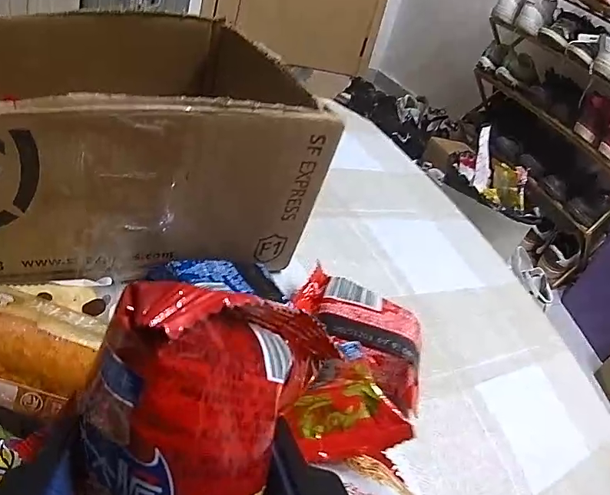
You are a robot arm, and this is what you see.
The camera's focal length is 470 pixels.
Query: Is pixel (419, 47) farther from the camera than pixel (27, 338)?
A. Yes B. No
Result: A.
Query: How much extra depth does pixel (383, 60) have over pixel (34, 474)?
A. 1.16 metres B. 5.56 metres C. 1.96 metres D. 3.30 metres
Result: D.
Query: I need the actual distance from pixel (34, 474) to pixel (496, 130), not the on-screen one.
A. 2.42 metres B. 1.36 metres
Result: A.
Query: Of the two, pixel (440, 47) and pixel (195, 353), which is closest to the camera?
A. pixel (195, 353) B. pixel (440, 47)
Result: A.
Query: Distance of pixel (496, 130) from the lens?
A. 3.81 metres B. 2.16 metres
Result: B.
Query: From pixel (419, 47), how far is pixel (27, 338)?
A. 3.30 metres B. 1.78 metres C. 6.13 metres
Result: A.
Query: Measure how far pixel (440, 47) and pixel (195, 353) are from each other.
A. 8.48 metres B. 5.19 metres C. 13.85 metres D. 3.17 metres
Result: D.
